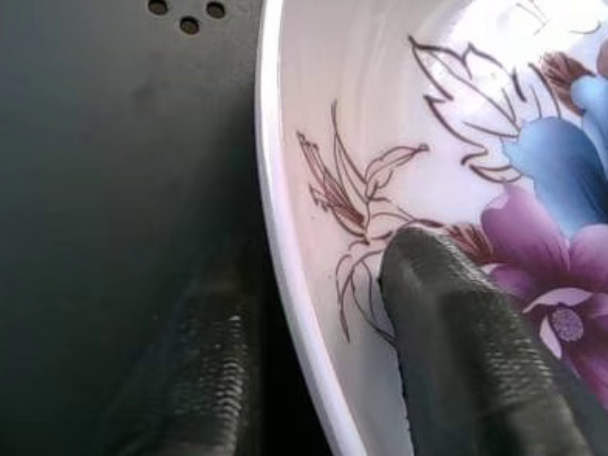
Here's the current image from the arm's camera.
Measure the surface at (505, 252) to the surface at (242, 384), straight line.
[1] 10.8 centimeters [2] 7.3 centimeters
2
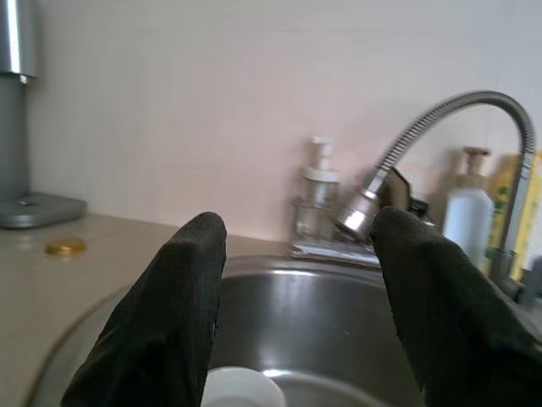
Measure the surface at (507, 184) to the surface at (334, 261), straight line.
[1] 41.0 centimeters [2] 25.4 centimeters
2
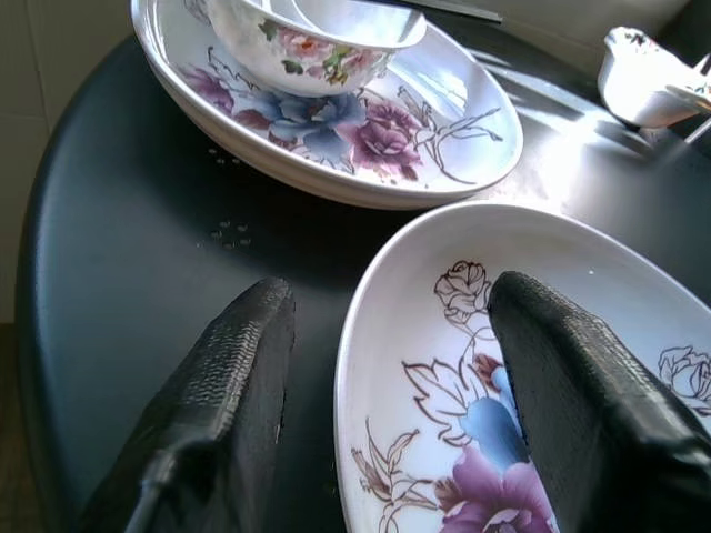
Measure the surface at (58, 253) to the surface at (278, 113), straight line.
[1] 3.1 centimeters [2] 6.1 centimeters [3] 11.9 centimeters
3
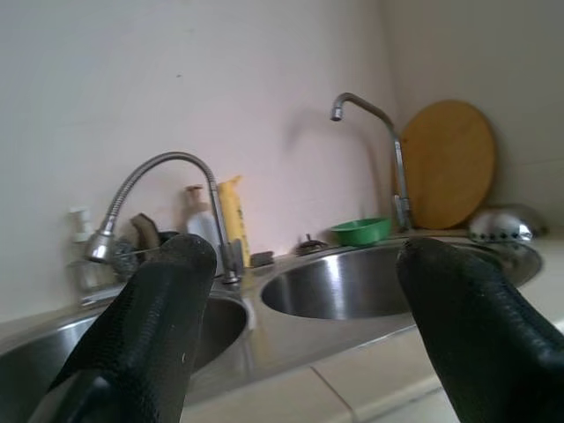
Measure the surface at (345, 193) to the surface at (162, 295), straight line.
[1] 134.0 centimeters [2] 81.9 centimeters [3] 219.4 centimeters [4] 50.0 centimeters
2
